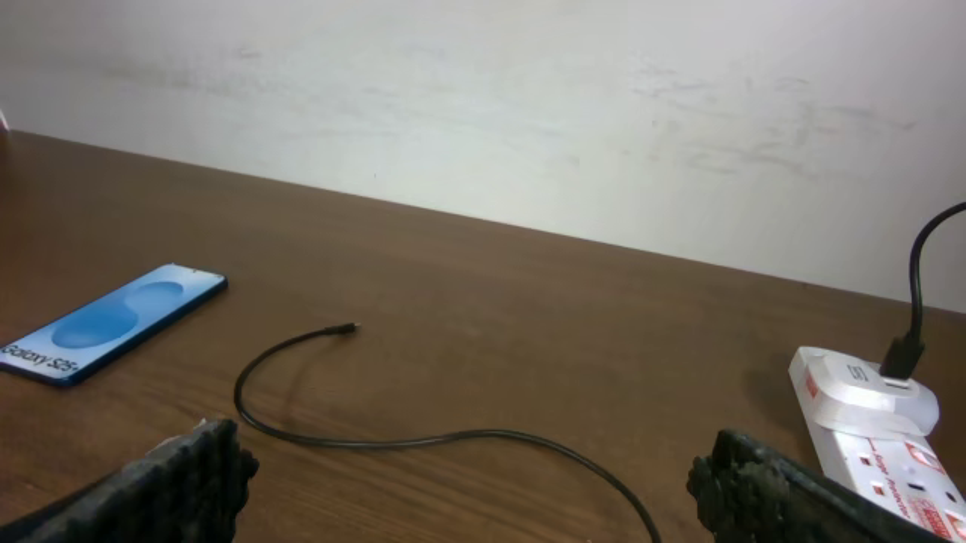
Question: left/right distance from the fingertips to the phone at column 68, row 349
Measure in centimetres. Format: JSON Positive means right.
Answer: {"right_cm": -30.5}

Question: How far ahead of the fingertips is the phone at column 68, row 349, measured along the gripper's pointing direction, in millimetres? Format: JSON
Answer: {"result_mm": 228}

